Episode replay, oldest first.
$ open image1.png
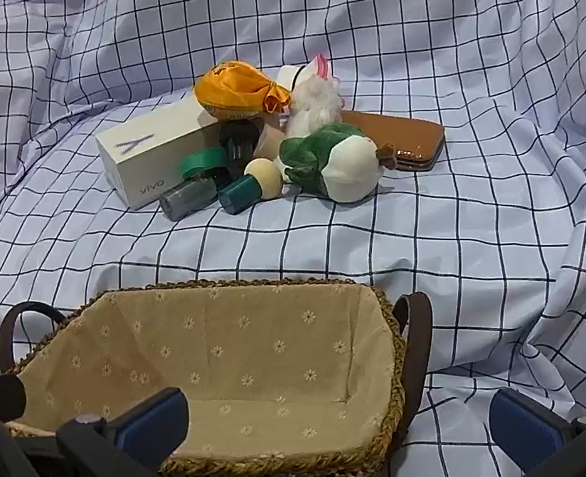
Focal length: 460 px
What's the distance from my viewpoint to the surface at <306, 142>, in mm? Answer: About 381 millimetres.
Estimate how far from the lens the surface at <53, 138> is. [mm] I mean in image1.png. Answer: About 582 millimetres.
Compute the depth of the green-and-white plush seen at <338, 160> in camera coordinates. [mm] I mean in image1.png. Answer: About 362 millimetres.
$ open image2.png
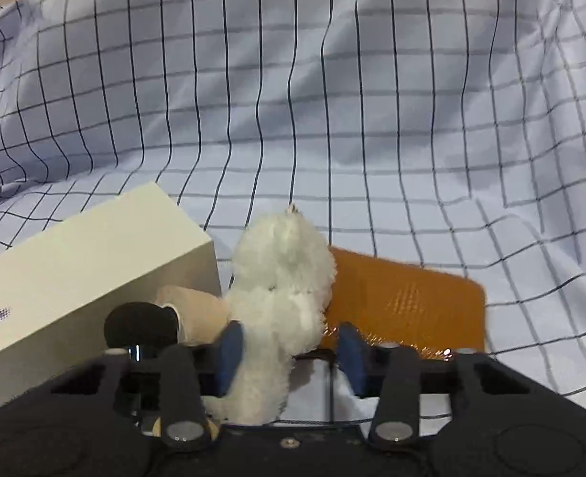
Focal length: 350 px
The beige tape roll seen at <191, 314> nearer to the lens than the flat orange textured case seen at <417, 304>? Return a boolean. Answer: True
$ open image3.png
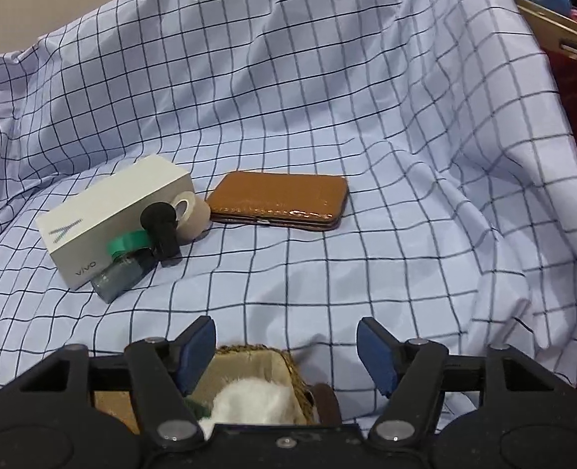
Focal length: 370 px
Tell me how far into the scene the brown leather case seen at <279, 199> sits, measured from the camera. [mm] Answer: About 397 millimetres.
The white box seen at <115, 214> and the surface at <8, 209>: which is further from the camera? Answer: The surface at <8, 209>.
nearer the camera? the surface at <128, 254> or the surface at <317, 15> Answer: The surface at <128, 254>.
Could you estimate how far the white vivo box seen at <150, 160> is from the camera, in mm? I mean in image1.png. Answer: About 429 millimetres.
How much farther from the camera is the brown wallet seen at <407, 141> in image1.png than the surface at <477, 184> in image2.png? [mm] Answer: 136 millimetres.
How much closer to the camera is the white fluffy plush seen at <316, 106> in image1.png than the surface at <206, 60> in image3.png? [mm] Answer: 79 millimetres.
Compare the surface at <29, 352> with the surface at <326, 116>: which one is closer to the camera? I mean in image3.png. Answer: The surface at <29, 352>.
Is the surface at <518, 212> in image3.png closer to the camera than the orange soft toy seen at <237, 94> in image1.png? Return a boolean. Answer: True
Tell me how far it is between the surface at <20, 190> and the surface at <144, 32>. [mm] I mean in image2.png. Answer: About 243 millimetres.
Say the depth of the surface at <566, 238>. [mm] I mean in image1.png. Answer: About 341 millimetres.
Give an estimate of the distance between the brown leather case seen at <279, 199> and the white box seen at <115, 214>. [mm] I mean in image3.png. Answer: About 175 millimetres.
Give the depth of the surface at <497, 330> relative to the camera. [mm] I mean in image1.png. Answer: About 324 millimetres.
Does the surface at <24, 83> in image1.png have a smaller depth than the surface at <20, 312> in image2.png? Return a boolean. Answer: False
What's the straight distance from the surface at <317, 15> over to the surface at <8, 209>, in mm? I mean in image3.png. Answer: About 546 millimetres.
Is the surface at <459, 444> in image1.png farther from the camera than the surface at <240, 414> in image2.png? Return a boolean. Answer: True
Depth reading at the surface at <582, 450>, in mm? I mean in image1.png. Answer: About 65 millimetres.
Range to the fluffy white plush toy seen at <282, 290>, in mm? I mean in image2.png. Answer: About 165 millimetres.
